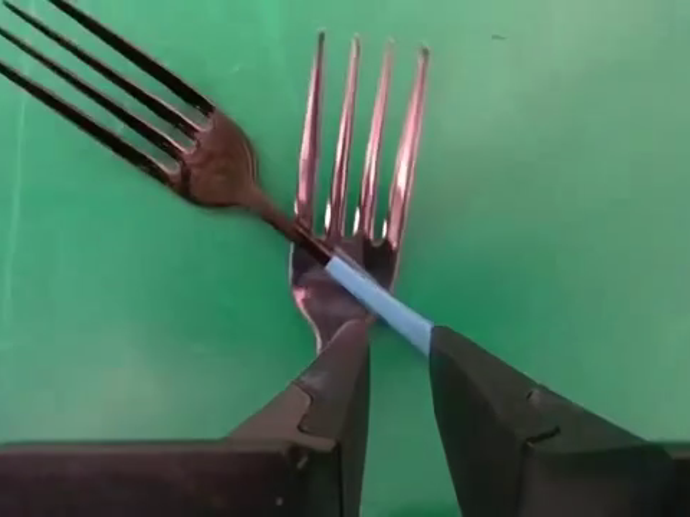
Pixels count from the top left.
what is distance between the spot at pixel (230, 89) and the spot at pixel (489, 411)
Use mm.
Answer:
It's about 90mm.
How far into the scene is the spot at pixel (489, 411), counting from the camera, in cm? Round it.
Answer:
7cm.
